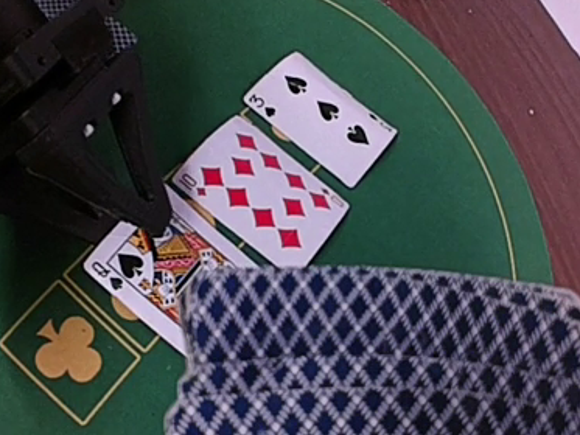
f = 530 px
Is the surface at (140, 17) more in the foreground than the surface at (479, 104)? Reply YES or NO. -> YES
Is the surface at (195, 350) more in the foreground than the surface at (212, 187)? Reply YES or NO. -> YES
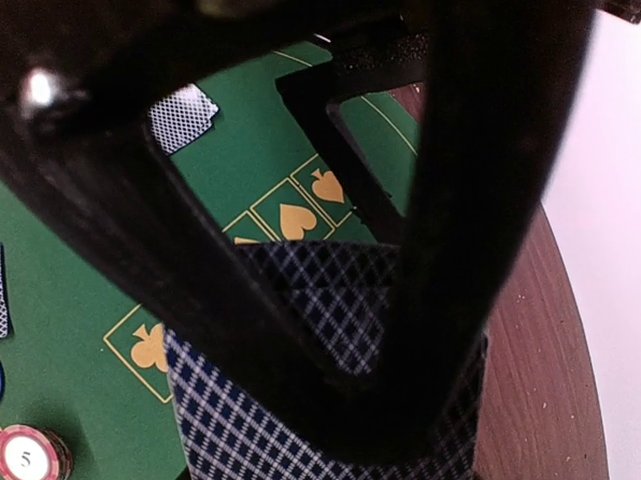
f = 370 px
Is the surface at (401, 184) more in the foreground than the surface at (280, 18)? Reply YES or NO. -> NO
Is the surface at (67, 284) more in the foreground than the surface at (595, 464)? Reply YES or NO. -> YES
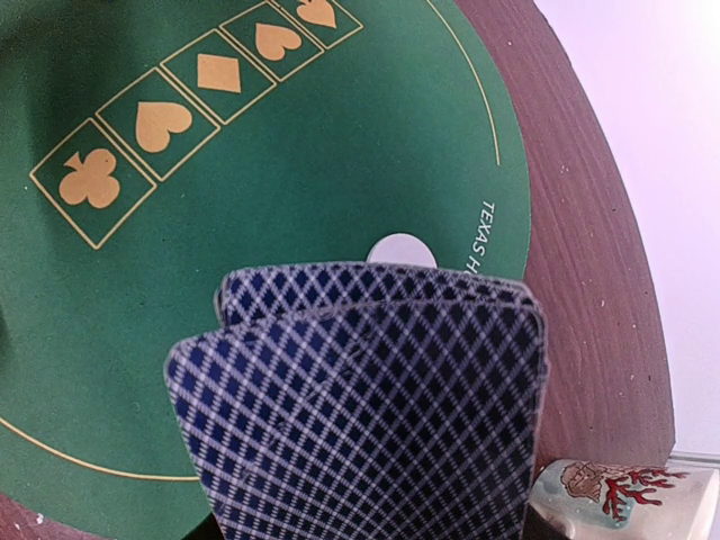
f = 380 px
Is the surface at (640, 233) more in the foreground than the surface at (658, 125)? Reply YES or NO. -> NO
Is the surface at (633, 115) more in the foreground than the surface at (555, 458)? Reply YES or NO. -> NO
